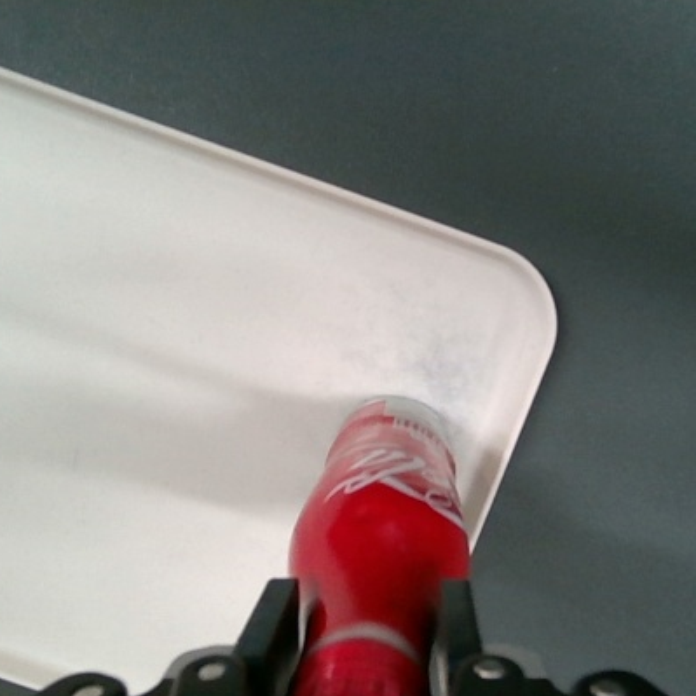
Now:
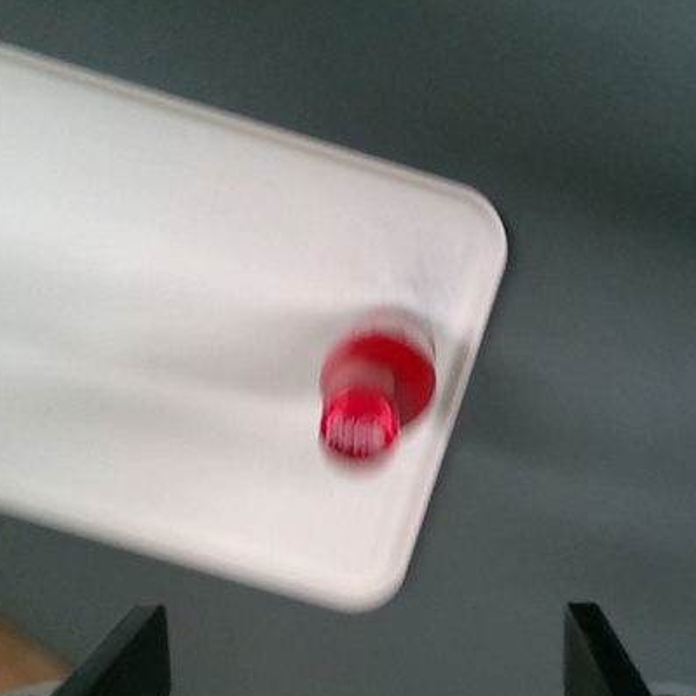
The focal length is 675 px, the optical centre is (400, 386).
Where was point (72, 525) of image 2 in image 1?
out of view
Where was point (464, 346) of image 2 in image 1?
[491, 455]
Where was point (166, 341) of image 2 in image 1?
[91, 428]
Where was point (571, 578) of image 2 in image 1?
out of view
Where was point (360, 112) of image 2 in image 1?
[364, 135]
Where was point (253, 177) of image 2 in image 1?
[215, 216]
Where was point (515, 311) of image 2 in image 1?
[561, 411]
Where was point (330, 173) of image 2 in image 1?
[320, 216]
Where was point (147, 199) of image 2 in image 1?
[70, 240]
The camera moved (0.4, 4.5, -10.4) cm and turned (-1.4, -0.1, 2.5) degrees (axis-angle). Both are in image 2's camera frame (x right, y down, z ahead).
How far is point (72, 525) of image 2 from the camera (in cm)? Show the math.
Match in image 1: out of view, so can't triangulate
Depth ~ 43.5 cm
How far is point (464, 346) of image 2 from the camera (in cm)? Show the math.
Match in image 1: (491, 455)
Lens distortion: small
With the camera's turn undone = (491, 455) rotated by (1.4, 0.1, -2.5) degrees = (495, 434)
Disparity in y = 434 - 346 = 88 px
Pixels from centre = 434 - 386 = 48 px
Depth = (focal length * move down - pixels from centre * move ahead) / disparity = (675 * 4.5 - 48 * (-10.4)) / 88 = (3037.5 - (-499.2)) / 88 = 3536.7 / 88 = 40.2 cm
